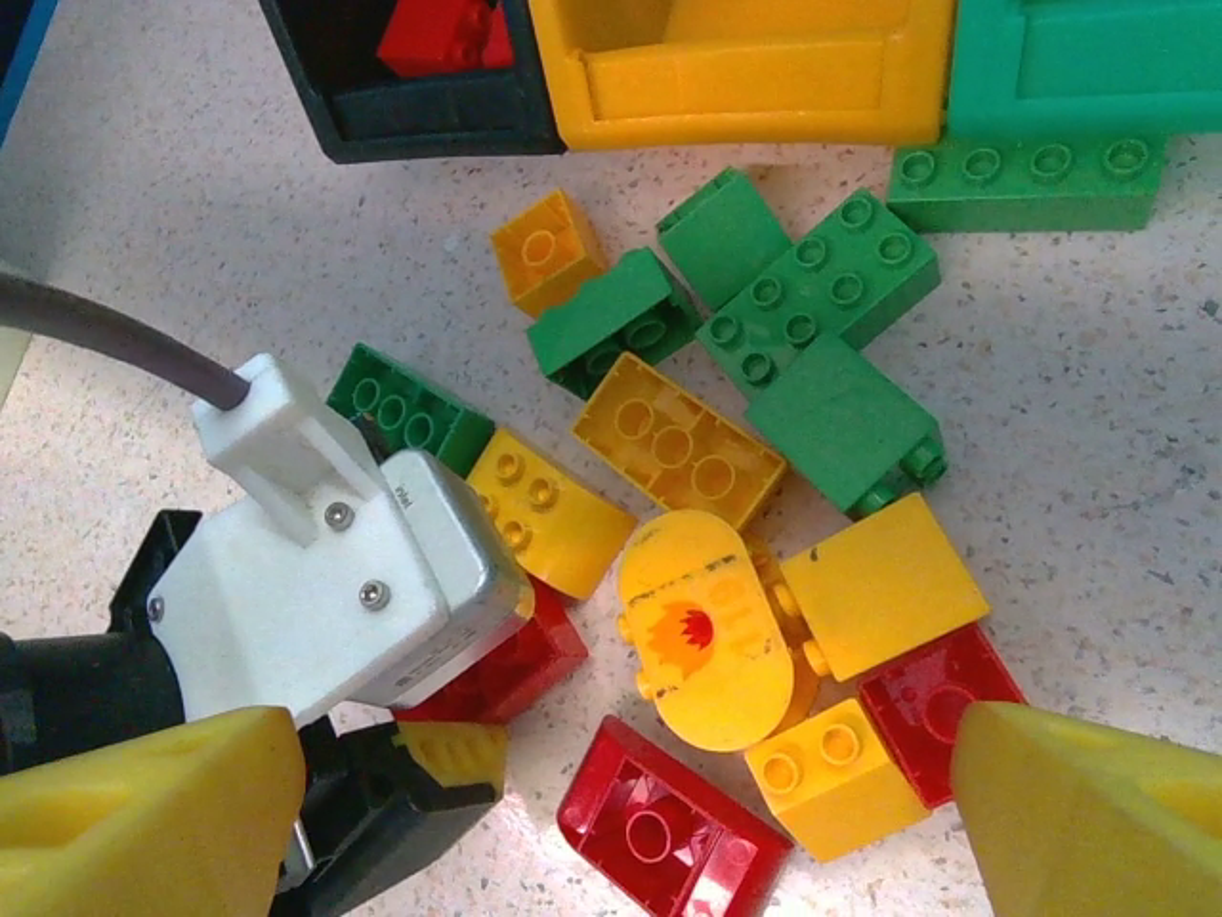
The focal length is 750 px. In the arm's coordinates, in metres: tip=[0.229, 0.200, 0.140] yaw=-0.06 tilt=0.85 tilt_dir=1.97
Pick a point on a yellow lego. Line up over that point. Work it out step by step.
Yellow lego: at (829, 778)
Going straight down, the gripper lands at: (810, 711)
Offset right in the picture ≈ 0.004 m
Offset up in the picture ≈ -0.015 m
Picture right, in the arm's axes = (cos(yaw), sin(yaw)) = (cos(-0.06), sin(-0.06)) = (0.998, -0.060)
Picture up, in the arm's axes = (-sin(yaw), cos(yaw)) = (0.060, 0.998)
Move = offset right × picture right + offset up × picture up = 0.004 × (0.998, -0.060) + (-0.015) × (0.060, 0.998) = (0.003, -0.015) m
New position = tip + move = (0.229, 0.200) + (0.003, -0.015) = (0.232, 0.185) m
Distance to move = √(0.003² + (-0.015)²) = 0.015 m
Already lined up (within 0.02 m)? 0.015 < 0.02, so yes
